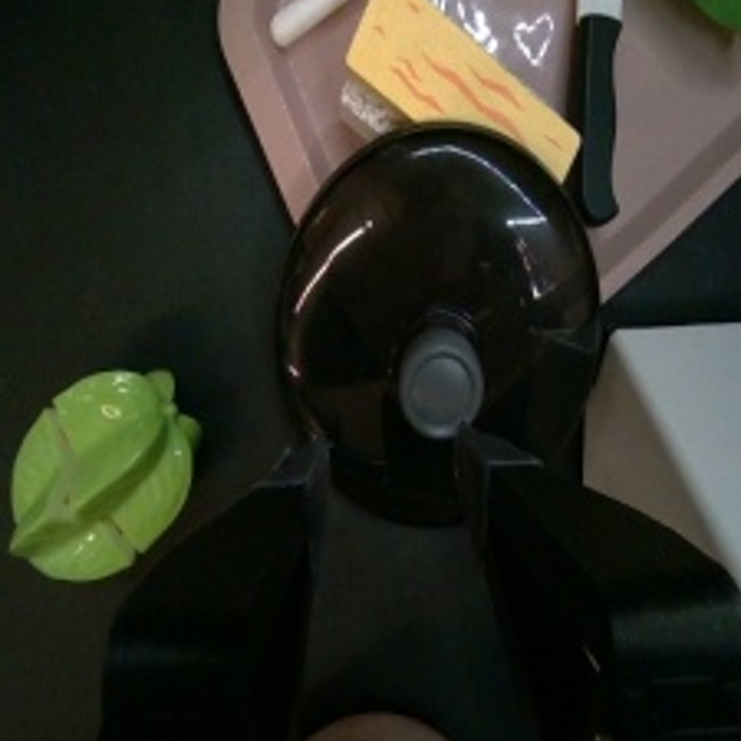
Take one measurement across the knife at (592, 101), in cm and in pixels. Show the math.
Actual size ~ 1.5 cm
Edge pixels: (571, 101), (613, 102)
Size in the image = sqrt((613 - 571)**2 + (102 - 101)**2) = 42 px
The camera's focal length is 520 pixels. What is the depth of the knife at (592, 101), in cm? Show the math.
Depth = focal length * actual size / size in the image = 520 * 1.5 / 42 = 18.6 cm
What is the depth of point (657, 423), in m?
0.165
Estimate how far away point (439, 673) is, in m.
0.223
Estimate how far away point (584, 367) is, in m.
0.177
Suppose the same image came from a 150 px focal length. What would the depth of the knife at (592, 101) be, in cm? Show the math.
Depth = focal length * actual size / size in the image = 150 * 1.5 / 42 = 5.4 cm
